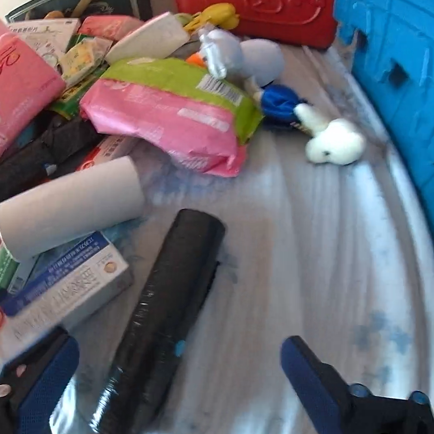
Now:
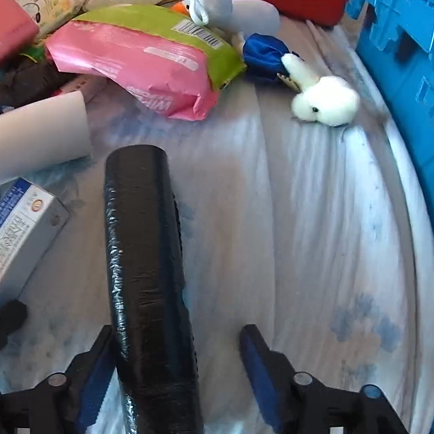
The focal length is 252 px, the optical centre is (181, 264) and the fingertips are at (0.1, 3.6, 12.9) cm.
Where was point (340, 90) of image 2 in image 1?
[348, 135]
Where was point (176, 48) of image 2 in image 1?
[206, 110]
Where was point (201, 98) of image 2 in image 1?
[234, 158]
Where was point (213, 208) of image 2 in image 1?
[251, 256]
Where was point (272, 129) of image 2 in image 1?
[292, 175]
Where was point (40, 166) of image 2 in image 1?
[100, 226]
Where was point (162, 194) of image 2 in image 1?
[215, 254]
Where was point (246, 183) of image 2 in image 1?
[276, 231]
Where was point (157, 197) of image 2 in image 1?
[212, 257]
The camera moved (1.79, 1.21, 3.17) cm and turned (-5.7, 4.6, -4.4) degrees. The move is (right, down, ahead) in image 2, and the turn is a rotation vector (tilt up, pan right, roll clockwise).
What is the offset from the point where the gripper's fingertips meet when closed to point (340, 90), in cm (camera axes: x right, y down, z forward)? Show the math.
In image 1: (348, 135)
Lens distortion: too large to triangulate
Depth ≈ 12.7 cm
Right of the camera ≈ 12.1 cm
Down from the camera ≈ -13.2 cm
Offset = (right, down, depth) - fingertips = (12.1, -13.2, 12.7) - (0.1, 3.6, 12.9) = (12.0, -16.8, -0.2) cm
Would the fingertips close on that exact spot? no
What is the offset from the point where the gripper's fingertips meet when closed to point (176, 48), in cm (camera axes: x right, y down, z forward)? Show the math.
In image 1: (206, 110)
Lens distortion: too large to triangulate
Depth ≈ 12.2 cm
Right of the camera ≈ -0.3 cm
Down from the camera ≈ -14.5 cm
Offset = (right, down, depth) - fingertips = (-0.3, -14.5, 12.2) - (0.1, 3.6, 12.9) = (-0.4, -18.1, -0.7) cm
Would the fingertips close on that exact spot? no
